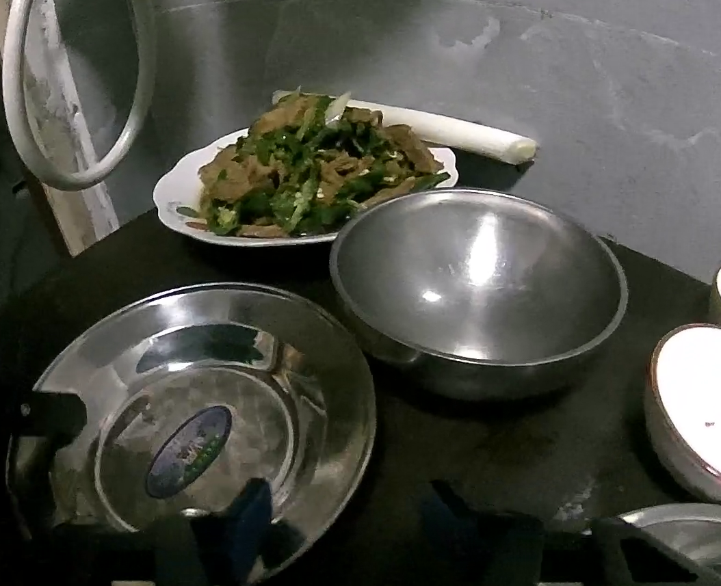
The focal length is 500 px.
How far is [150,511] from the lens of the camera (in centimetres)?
17.4

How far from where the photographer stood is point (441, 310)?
0.243 metres

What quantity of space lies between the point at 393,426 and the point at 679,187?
23.5cm

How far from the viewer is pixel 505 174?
352mm

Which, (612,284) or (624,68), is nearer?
(612,284)

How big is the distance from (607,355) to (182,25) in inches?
19.72

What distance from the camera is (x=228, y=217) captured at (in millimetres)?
272

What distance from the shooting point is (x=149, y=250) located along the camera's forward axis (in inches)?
12.93

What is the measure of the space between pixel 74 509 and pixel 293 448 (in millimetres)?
96

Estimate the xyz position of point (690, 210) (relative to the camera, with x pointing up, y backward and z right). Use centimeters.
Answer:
(6.0, -27.2, 21.0)

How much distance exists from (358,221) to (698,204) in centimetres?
21.7

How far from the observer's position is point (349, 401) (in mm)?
192

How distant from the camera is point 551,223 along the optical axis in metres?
0.238

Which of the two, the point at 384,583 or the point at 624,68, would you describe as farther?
the point at 624,68

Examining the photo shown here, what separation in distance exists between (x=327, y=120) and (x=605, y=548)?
0.268 meters

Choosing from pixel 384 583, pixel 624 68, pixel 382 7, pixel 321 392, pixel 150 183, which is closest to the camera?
pixel 384 583

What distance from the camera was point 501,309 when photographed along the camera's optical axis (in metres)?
0.239

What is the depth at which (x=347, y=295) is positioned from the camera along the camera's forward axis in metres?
0.190

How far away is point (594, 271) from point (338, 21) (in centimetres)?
28.1

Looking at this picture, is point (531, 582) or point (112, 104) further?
point (112, 104)

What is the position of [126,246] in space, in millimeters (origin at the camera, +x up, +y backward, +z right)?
(37, -336, -167)

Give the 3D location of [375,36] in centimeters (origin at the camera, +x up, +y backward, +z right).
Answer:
(19.7, -35.2, 1.2)

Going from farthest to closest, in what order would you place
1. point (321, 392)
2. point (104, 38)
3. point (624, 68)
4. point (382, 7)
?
point (104, 38), point (382, 7), point (624, 68), point (321, 392)
